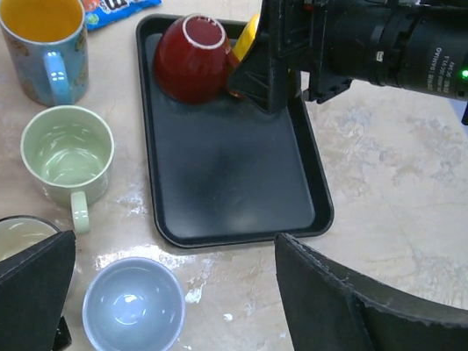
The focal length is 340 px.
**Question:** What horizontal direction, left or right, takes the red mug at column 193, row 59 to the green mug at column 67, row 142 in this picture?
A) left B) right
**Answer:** A

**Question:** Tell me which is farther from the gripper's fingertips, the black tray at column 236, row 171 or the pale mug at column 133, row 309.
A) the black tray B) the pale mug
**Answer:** A

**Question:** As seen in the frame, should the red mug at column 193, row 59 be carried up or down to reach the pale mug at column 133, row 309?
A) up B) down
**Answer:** B

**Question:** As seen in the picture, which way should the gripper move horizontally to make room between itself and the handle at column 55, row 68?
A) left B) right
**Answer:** B

